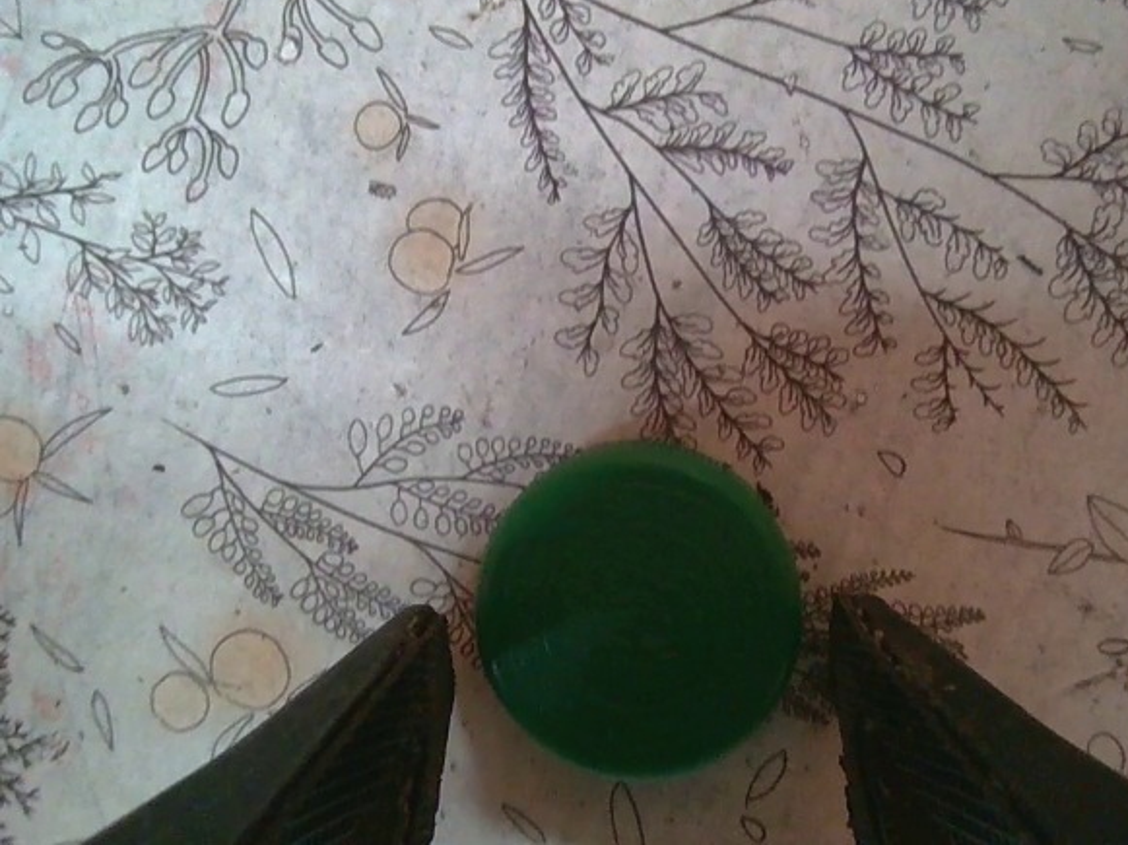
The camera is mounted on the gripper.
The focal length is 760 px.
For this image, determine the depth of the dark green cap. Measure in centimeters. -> 8.7
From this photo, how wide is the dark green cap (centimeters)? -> 3.8
